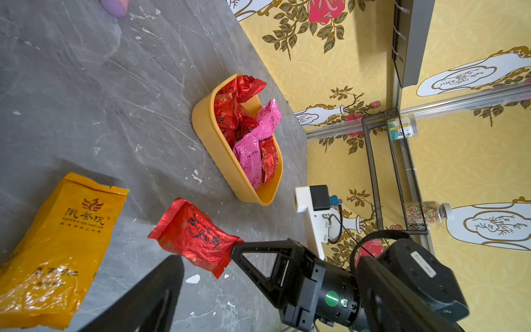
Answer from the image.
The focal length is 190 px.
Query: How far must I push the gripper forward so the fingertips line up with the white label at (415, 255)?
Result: I'd say 6.1 centimeters.
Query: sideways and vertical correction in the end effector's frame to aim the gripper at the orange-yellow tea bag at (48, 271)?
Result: Move the gripper 16.9 centimeters left and 4.8 centimeters down.
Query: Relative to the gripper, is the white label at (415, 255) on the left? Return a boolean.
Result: False
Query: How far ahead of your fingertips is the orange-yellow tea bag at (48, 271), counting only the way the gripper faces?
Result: 3.0 centimeters from the fingertips.
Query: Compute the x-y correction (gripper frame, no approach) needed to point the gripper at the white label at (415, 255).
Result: The in-plane displacement from the gripper axis to the white label at (415, 255) amounts to 14.7 centimeters right and 7.2 centimeters down.
